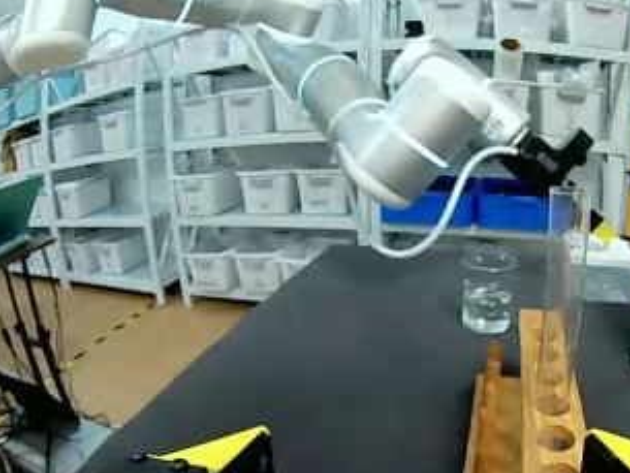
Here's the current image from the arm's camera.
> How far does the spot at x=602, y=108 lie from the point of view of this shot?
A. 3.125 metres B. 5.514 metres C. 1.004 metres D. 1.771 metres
D
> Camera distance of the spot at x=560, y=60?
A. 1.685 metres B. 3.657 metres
A
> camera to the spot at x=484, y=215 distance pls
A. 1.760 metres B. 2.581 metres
A
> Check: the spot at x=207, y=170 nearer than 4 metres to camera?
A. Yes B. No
A
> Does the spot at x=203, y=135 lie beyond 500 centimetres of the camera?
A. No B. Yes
A
